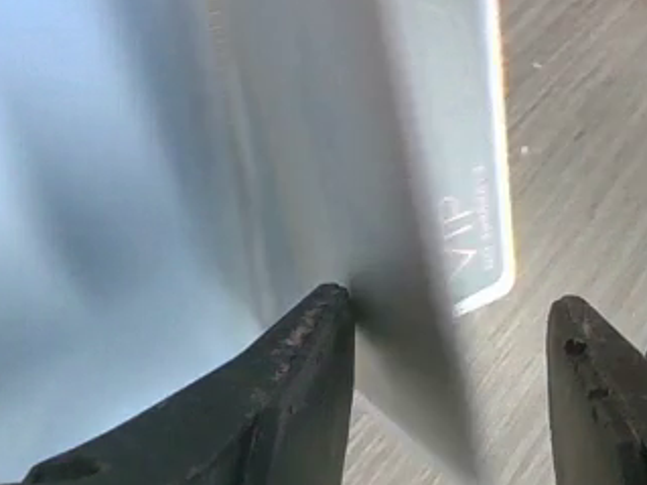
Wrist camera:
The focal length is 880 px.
distance camera the point at (428, 165)
Tell me briefly.
Answer: Roughly 190 millimeters.
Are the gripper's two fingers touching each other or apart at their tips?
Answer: apart
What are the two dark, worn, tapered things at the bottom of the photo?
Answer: gripper fingers
Does the point at (293, 453) or the spot near (333, 114) sit farther from the camera? Tell me briefly.
Answer: the spot near (333, 114)
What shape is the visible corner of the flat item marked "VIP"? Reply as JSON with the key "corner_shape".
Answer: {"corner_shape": "rounded"}
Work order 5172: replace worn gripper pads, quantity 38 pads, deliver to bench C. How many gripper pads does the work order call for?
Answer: The work order calls for 38 pads.
does the point at (94, 481) sit closer to the lens than the point at (540, 161) does
Answer: yes
